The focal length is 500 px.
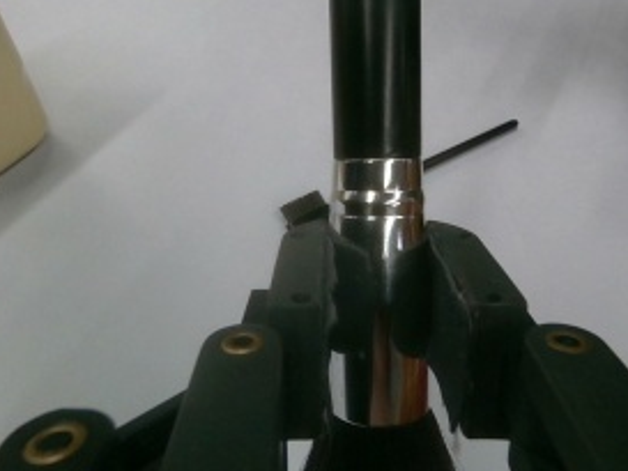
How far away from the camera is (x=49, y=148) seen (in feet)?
0.870

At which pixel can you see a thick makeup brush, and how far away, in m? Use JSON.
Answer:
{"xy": [376, 129], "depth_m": 0.080}

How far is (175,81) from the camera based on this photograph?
0.989 ft

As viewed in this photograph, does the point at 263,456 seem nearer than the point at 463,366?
Yes

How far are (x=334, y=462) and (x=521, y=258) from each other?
0.194 m

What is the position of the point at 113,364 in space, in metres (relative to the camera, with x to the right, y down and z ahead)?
(-0.081, 0.052, 0.206)

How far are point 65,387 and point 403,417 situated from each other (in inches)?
6.31

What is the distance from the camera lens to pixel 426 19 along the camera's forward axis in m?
0.361

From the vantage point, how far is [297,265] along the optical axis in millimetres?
85

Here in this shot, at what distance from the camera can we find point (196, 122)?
284 mm

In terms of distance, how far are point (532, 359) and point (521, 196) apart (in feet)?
0.743

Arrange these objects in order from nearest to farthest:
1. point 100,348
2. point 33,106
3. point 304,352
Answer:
point 304,352 → point 100,348 → point 33,106

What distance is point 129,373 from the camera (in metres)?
0.204

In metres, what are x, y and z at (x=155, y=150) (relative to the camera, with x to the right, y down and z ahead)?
(-0.085, -0.046, 0.270)

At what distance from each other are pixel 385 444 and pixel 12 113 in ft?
0.765

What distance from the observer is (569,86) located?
0.331m

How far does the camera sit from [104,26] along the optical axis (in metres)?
0.324
